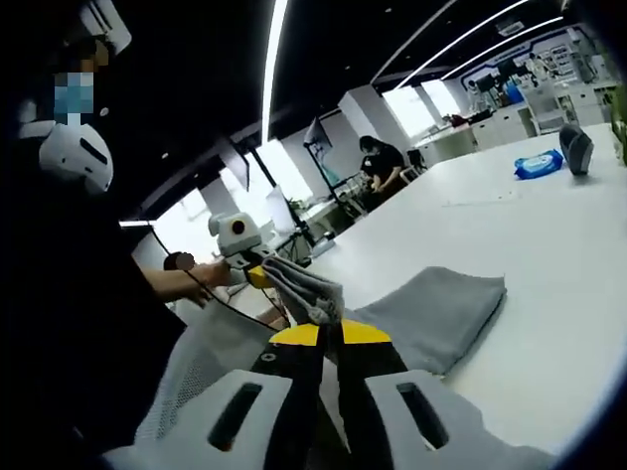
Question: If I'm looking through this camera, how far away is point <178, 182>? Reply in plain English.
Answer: Around 3.74m.

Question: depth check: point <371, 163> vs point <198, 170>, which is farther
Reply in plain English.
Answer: I think point <198, 170>.

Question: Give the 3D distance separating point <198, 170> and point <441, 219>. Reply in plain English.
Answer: That's roughly 4.64m.

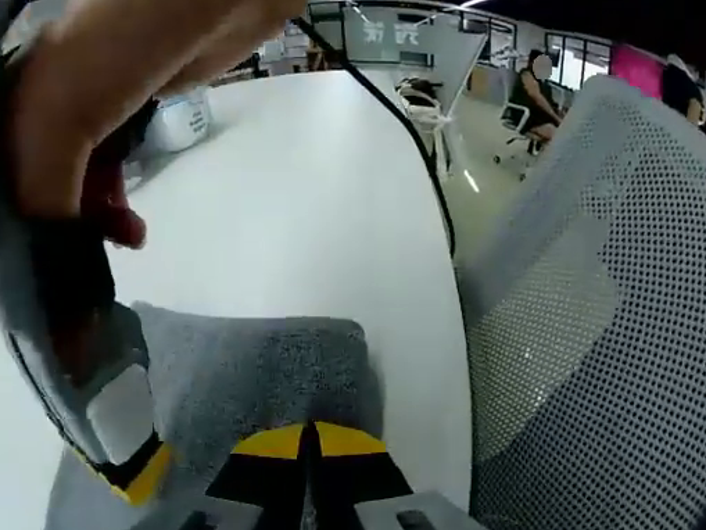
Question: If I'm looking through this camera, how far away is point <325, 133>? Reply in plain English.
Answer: Around 0.46m.

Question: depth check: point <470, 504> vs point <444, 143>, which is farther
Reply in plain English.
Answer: I think point <444, 143>.

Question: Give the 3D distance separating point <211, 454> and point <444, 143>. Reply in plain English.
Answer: That's roughly 0.98m.

